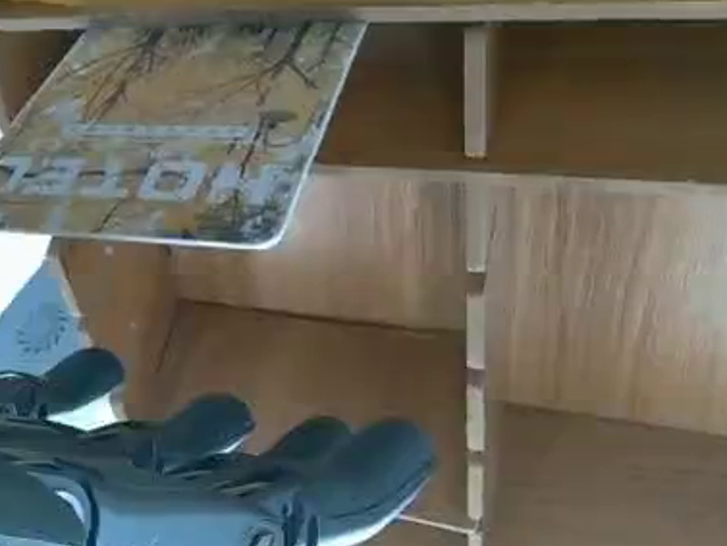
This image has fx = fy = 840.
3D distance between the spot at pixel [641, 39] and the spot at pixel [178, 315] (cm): 15.6
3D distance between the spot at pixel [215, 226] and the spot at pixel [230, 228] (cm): 0.2
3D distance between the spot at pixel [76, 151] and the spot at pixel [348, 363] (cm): 13.4
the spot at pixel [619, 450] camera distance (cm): 24.4
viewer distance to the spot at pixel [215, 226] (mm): 107
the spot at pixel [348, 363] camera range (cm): 24.2
